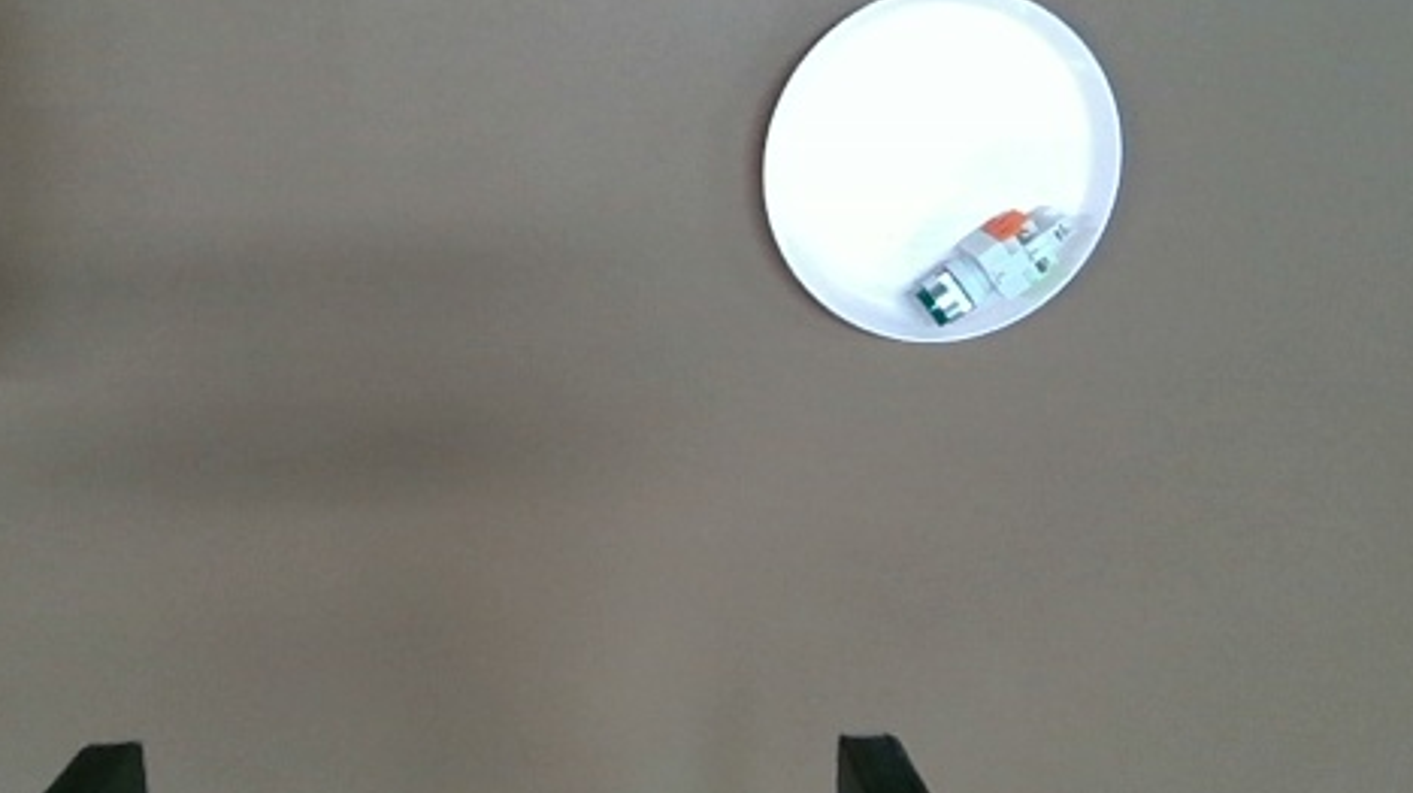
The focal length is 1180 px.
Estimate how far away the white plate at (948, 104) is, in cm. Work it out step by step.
Physical size ≈ 18.5 cm
Edge pixels: (767, 163), (1121, 163)
Size in pixels = 1121 − 767 = 354 px
Depth = focal length × physical size / size in pixels = 1180 × 18.5 / 354 = 61.7 cm
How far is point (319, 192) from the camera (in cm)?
62.9
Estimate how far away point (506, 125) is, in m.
0.620
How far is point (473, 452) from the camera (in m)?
0.664
